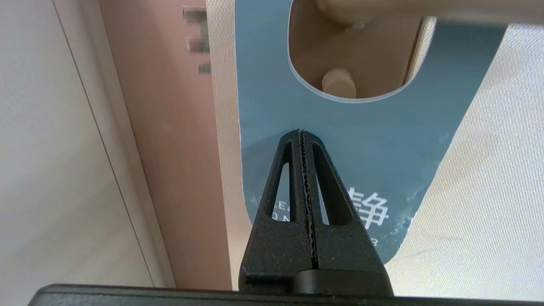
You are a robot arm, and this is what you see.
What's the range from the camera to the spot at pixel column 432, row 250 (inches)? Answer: The depth is 8.7 in.
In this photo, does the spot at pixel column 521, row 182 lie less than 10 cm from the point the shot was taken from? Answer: No.
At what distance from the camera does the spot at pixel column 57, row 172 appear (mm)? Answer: The depth is 355 mm.
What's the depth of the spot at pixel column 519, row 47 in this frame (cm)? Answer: 13.6 cm from the camera.
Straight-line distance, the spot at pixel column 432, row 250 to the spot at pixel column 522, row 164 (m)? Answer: I'd say 0.094 m.
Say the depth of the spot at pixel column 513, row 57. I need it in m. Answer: The depth is 0.139 m.
